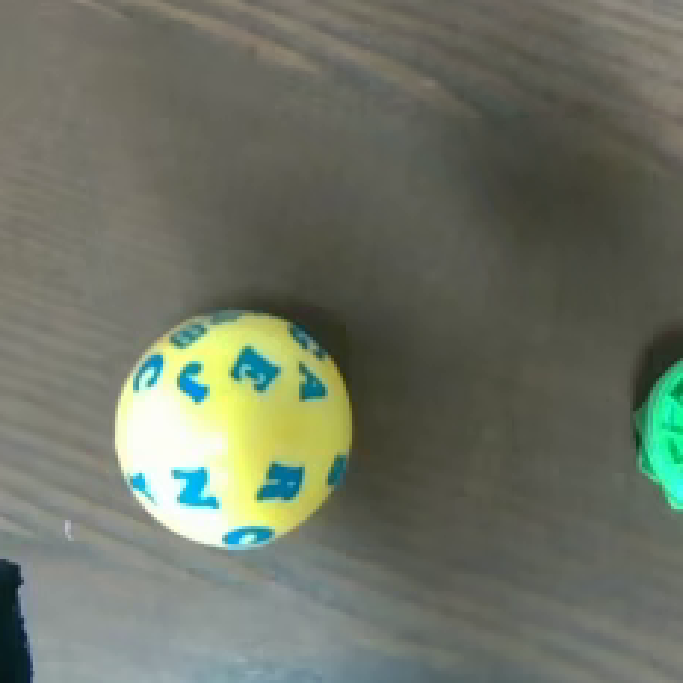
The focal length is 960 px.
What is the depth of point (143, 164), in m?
0.336
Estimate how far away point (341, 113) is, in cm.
35.1
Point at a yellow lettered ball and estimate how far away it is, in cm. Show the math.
Pixel: (232, 409)
Endpoints: (149, 512), (318, 343)
Size in the image = √((318 - 149)² + (512 - 343)²) = 239 px
Real size ≈ 6.3 cm
Distance = focal length × real size / size in the image = 960 × 6.3 / 239 = 25.3 cm
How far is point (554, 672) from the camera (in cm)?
29.8
